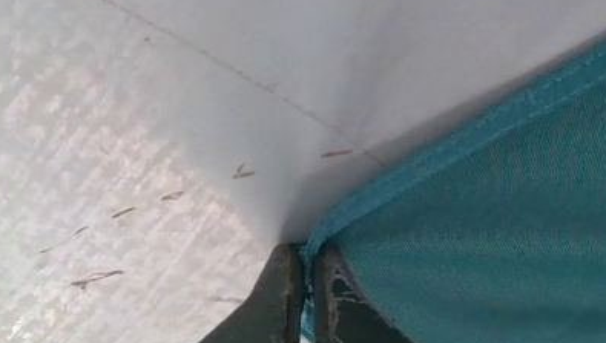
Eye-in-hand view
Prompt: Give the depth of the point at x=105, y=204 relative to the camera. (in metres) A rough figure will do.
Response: 0.14

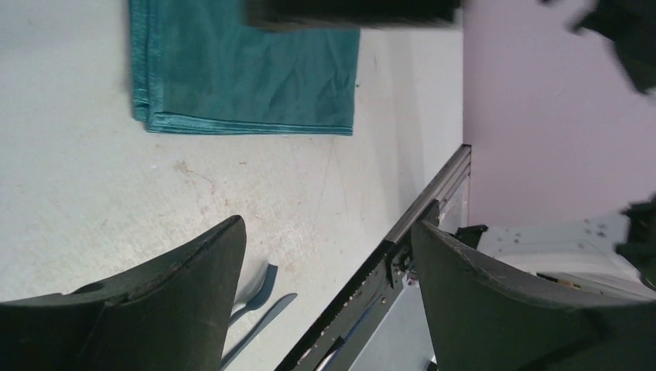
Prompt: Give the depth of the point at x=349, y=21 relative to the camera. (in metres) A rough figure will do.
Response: 0.13

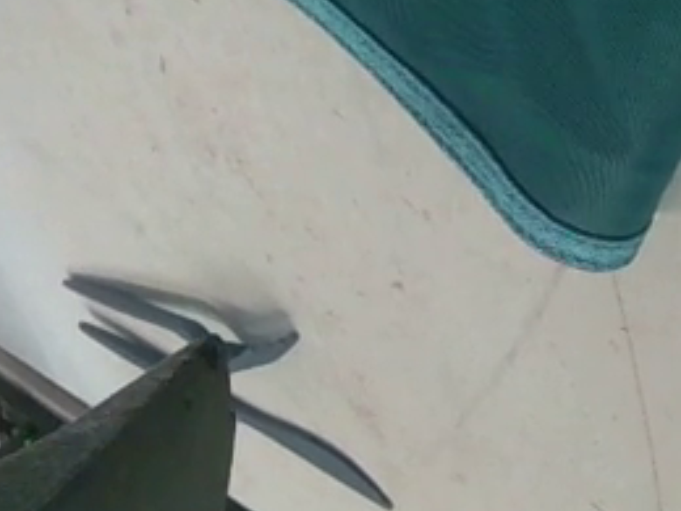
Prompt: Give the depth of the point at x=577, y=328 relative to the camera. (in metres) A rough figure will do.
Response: 0.24

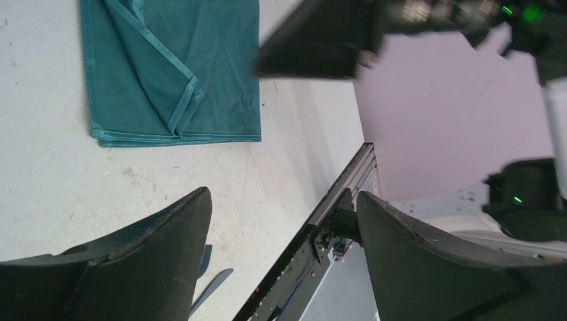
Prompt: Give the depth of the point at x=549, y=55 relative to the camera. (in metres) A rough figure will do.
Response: 0.21

